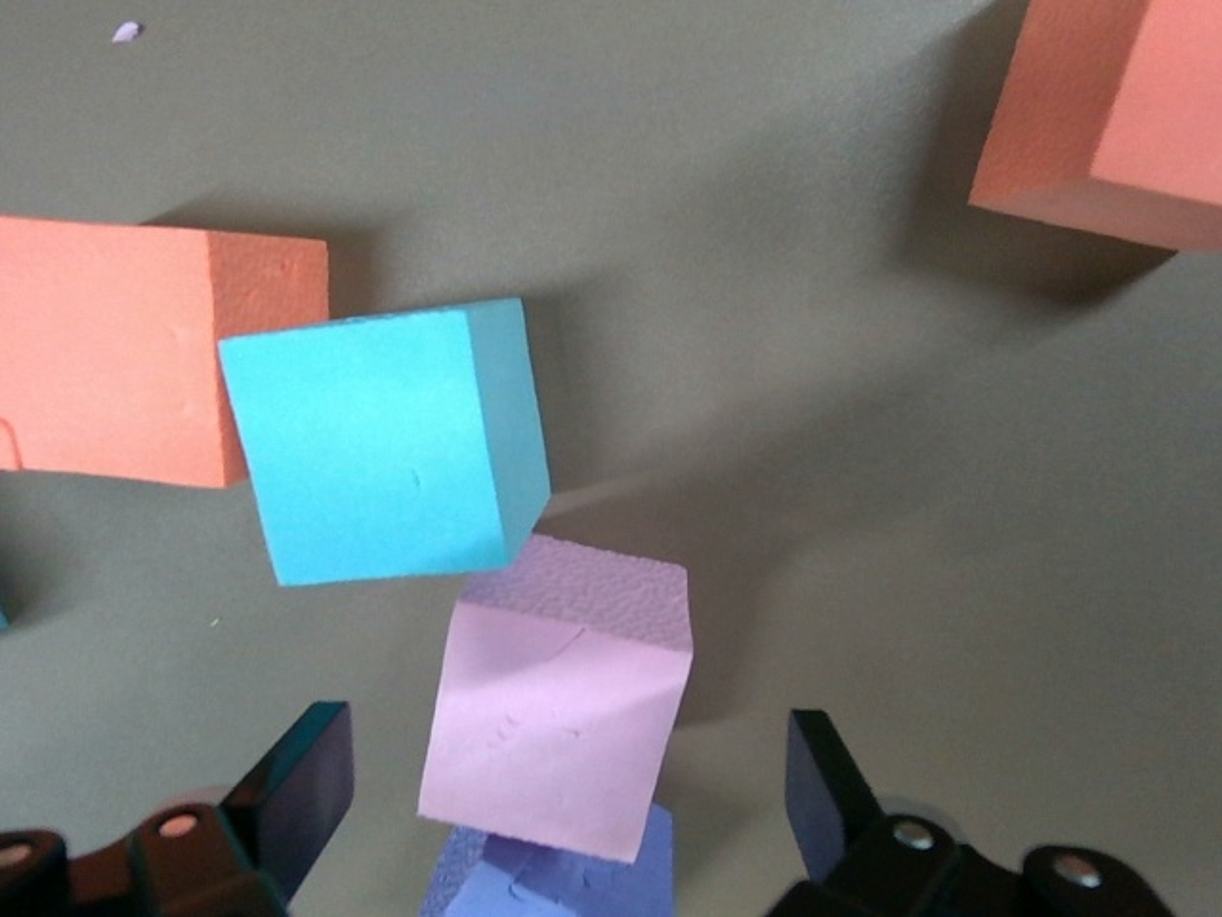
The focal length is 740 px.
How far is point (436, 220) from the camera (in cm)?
21.5
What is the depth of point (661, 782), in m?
0.258
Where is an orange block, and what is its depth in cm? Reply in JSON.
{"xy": [1114, 107], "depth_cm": 14.6}
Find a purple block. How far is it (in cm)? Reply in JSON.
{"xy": [554, 874], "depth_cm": 21.0}
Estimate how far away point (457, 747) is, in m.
0.189
